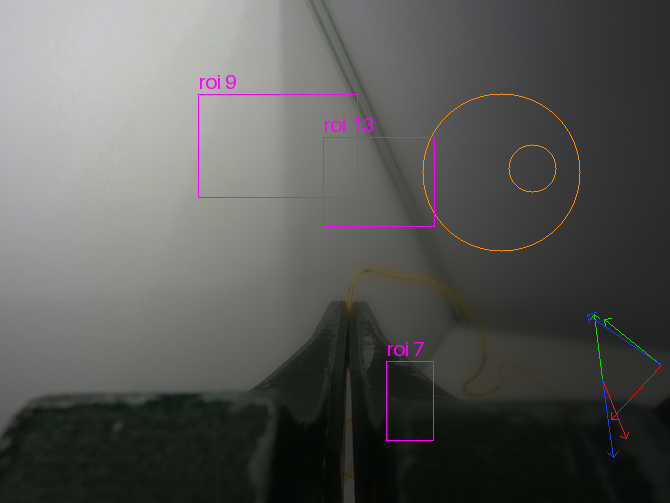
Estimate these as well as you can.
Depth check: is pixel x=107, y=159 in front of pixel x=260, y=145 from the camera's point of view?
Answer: Yes.
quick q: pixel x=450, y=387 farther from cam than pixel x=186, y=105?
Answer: Yes.
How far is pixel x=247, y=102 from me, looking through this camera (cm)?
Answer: Depth: 77.5cm.
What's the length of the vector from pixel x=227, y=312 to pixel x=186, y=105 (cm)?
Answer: Approximately 33.0cm.
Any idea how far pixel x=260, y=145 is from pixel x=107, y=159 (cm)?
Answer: 24.8cm
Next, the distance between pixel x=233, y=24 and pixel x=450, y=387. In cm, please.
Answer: The distance is about 79.4cm.
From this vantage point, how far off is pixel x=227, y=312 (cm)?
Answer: The depth is 74.2cm.
